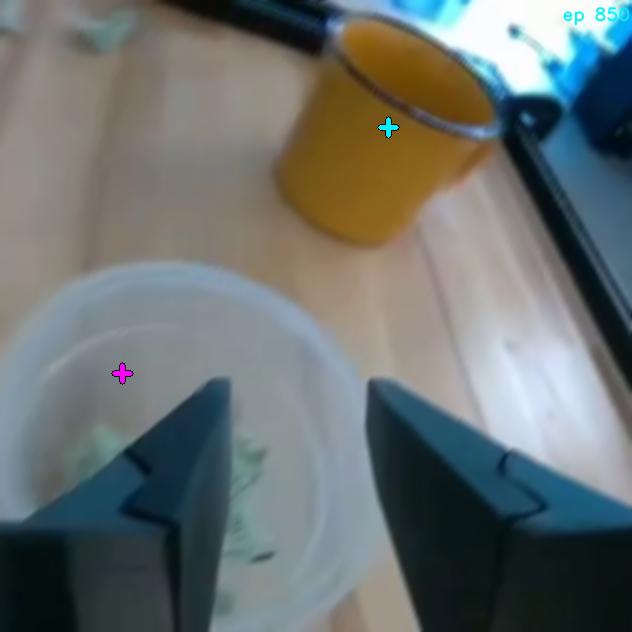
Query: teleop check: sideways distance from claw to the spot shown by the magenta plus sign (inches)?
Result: left 2.2 inches
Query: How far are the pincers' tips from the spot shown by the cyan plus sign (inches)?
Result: 8.7 inches
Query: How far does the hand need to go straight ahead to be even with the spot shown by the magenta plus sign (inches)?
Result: 3.0 inches
